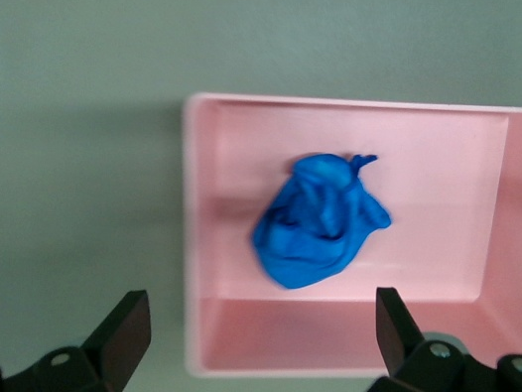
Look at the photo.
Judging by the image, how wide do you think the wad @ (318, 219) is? 13.4 centimeters.
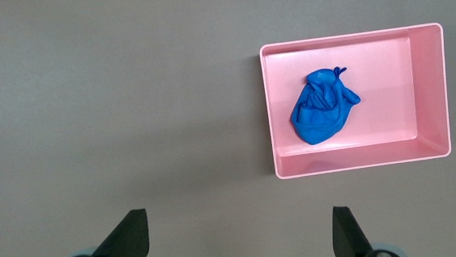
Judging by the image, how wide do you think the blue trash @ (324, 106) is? 10.6 centimeters.
